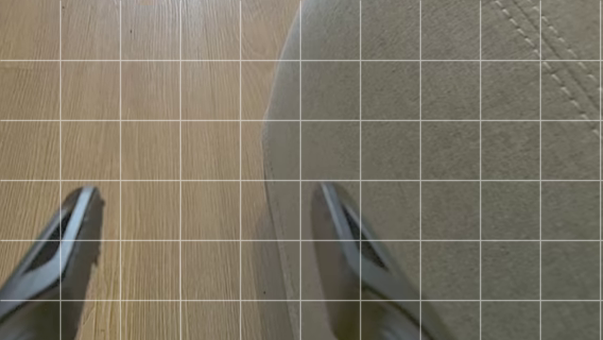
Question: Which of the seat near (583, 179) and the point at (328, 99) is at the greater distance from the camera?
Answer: point at (328, 99)

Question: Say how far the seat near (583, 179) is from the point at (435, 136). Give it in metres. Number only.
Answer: 0.055

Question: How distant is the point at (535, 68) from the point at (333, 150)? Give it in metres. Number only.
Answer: 0.115

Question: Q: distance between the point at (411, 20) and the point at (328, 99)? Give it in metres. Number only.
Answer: 0.069

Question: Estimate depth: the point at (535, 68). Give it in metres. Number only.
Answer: 0.189

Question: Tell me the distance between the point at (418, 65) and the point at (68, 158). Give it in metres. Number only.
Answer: 0.388

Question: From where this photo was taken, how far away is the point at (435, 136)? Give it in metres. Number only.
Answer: 0.213

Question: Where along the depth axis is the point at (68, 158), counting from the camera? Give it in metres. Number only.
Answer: 0.496

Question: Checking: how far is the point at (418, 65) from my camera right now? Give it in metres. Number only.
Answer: 0.228

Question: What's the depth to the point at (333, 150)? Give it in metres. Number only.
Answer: 0.284

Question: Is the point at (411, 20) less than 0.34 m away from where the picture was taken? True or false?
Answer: true

